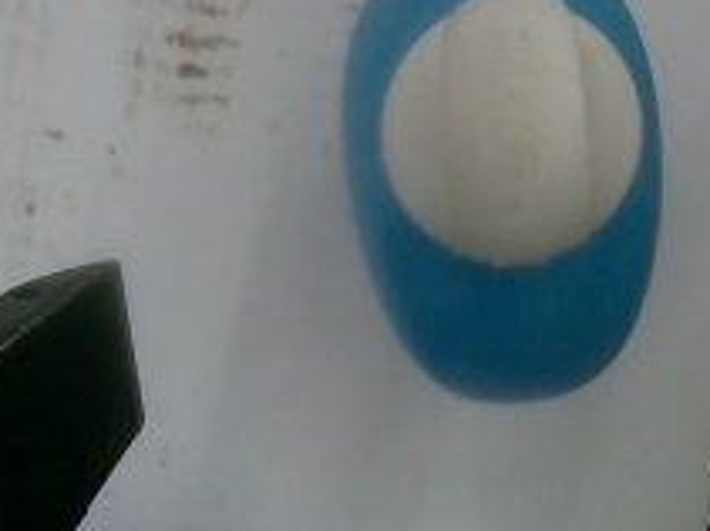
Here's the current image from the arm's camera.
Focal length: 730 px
Question: Between the white cap at [513, 122] and point [355, 421], which is further from where the shot was taken?
Answer: point [355, 421]

Question: How far away from the viewer does point [334, 344] sit? No need to be exact.
Answer: about 11 in

Question: How far does point [260, 8] lie from the point of view of this shot? No need to be exact.
Answer: about 11 in

Question: Let me know the depth of point [314, 421]. No need to be exact.
Answer: about 12 in

Question: Ranking point [590, 139] and point [21, 250] by distance from the camera, which comes out farther?
Answer: point [21, 250]

Question: Guess how far point [270, 273] is from the lens. No need to be exact.
Answer: about 11 in

Question: How far is point [21, 250] to the white cap at [513, 122]? No need to be exact.
Answer: about 11 in

